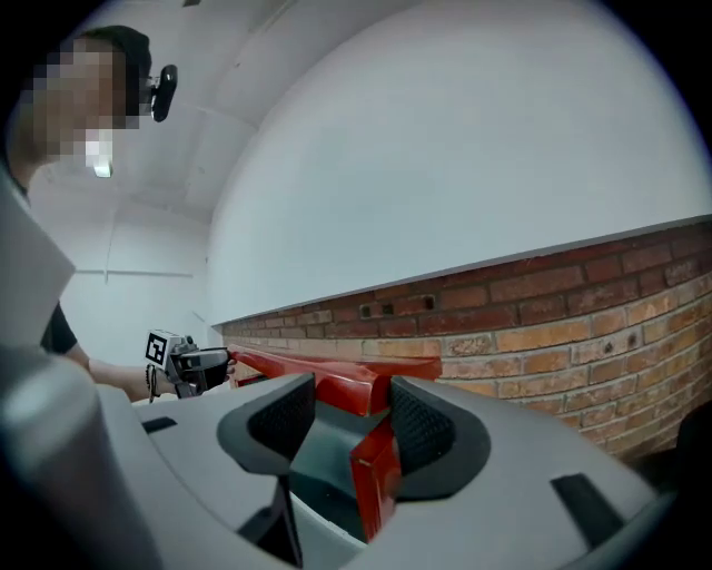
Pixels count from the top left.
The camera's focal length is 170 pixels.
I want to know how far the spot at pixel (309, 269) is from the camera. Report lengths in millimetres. Roughly 494 mm from the viewpoint.
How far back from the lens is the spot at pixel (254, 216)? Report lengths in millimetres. Maybe 828 mm.
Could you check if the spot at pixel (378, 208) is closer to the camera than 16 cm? no
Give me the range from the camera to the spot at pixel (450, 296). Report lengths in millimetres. The spot at pixel (450, 296) sits about 386 mm away.
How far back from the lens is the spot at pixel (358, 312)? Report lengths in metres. Approximately 0.555 m.
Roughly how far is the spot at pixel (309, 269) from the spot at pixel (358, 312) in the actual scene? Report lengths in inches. The distance is about 8.3 in.
